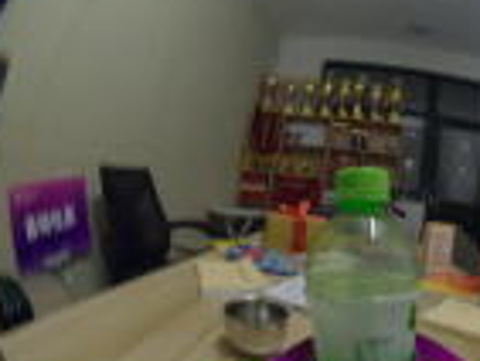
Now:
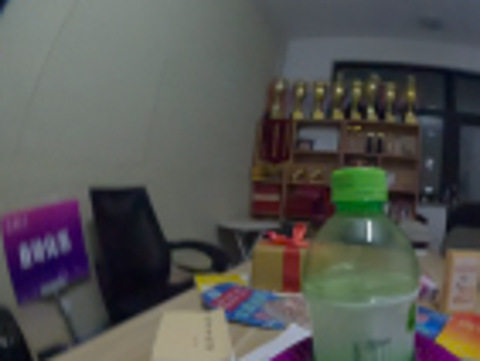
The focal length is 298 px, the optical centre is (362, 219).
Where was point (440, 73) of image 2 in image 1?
[425, 76]
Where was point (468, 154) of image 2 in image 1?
[447, 155]
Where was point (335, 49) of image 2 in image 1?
[325, 49]
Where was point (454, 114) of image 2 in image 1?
[436, 116]
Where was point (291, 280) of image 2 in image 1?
[298, 245]
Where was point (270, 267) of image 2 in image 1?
[282, 231]
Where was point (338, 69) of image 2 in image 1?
[328, 68]
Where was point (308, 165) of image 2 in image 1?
[294, 158]
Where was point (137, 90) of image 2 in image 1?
[145, 77]
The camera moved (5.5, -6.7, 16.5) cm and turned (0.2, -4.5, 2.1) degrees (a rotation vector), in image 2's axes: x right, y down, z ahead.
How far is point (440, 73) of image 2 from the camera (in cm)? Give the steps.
Same point in image 1: (425, 76)
Lens distortion: too large to triangulate
Depth ~ 306.2 cm
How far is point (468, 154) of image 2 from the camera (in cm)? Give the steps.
Same point in image 1: (447, 155)
Lens distortion: too large to triangulate
Depth ~ 312.0 cm
